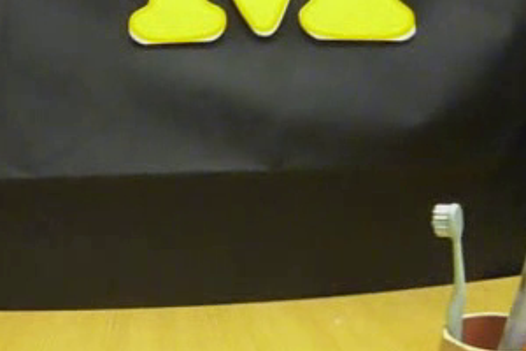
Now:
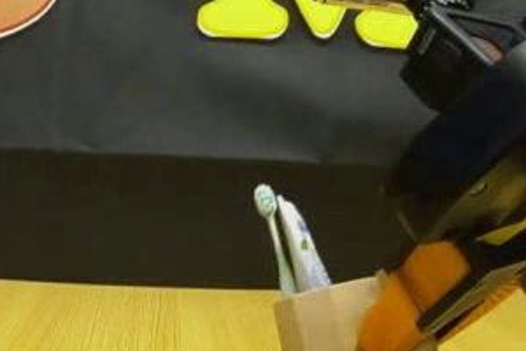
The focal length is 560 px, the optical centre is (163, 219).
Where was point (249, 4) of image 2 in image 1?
[183, 6]
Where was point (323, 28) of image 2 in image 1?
[264, 26]
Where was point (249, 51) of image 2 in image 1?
[187, 57]
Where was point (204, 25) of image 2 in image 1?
[137, 32]
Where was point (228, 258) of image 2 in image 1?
[177, 278]
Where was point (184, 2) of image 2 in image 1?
[115, 10]
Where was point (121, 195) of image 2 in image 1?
[65, 218]
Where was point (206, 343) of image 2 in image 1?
out of view
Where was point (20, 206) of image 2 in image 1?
out of view
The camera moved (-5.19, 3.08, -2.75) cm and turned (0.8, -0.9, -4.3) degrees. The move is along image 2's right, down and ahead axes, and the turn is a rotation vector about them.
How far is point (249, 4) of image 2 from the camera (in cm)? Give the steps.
Match in image 1: (183, 6)
Lens distortion: too large to triangulate
Depth by eye ≈ 62.2 cm
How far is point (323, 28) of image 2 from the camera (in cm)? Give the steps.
Match in image 1: (264, 26)
Lens distortion: too large to triangulate
Depth by eye ≈ 62.6 cm
